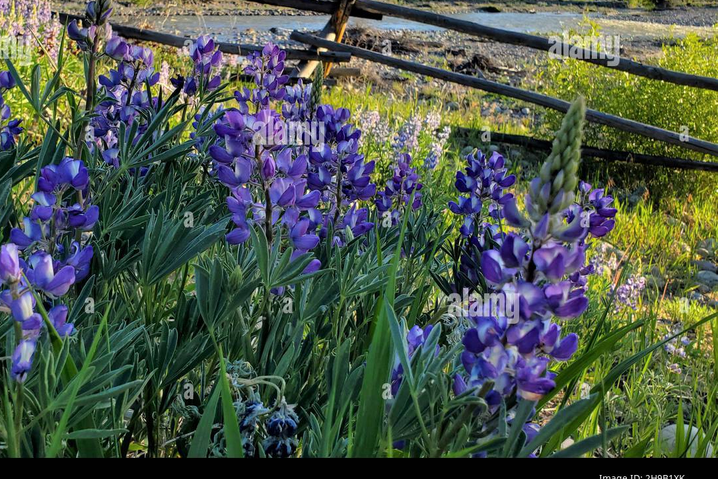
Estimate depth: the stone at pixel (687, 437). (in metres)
It's roughly 1.519 m from the lens.
